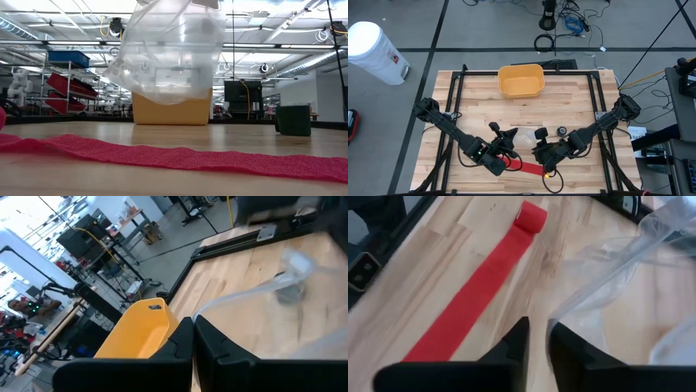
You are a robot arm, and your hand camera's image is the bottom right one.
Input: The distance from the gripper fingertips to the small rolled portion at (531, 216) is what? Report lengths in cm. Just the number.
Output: 27.2
